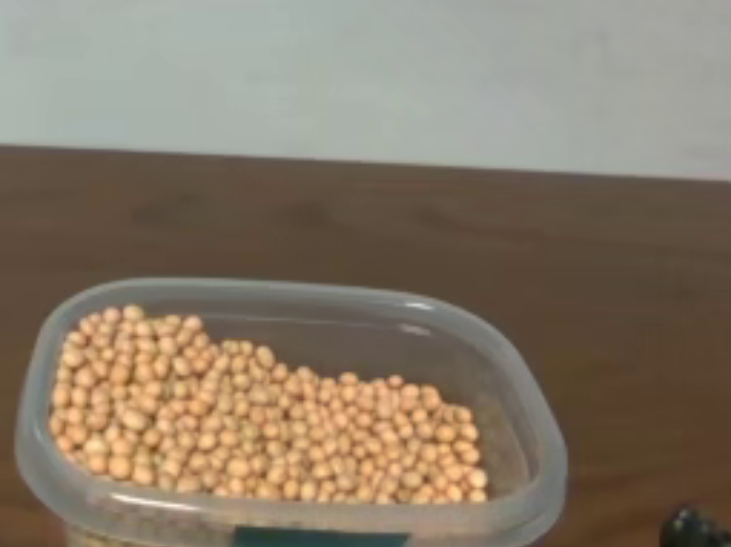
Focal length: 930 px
Prompt: At what distance from the camera does the beans near (262,408) appear? Use cm. Tell me briefly.
Response: Seen from the camera, the beans near (262,408) lies at a depth of 30.6 centimetres.

Prompt: Say the depth of the surface at (12,282). Use cm. Tell me briefly.
Response: The z-distance from the camera to the surface at (12,282) is 44.4 centimetres.

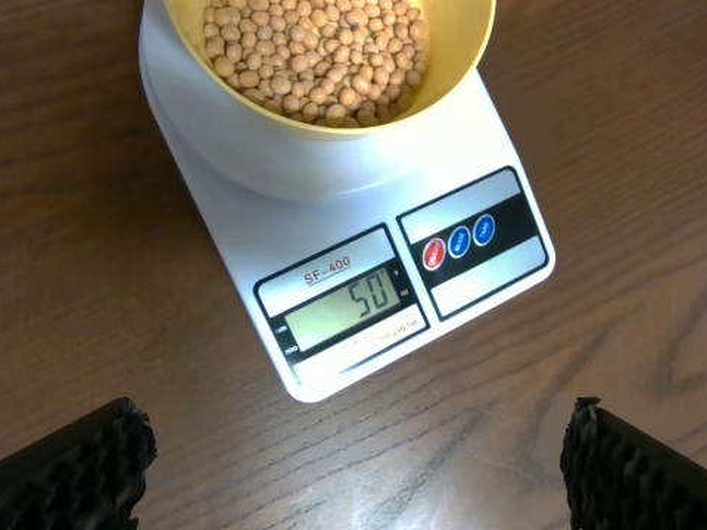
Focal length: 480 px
Prompt: At what distance from the camera does the surface at (323,171) appear? Use cm. Tell me briefly.
Response: Seen from the camera, the surface at (323,171) lies at a depth of 20.4 centimetres.

Prompt: Say the depth of the scale near (242,192). Use cm. Tell me briefly.
Response: The z-distance from the camera to the scale near (242,192) is 21.5 centimetres.

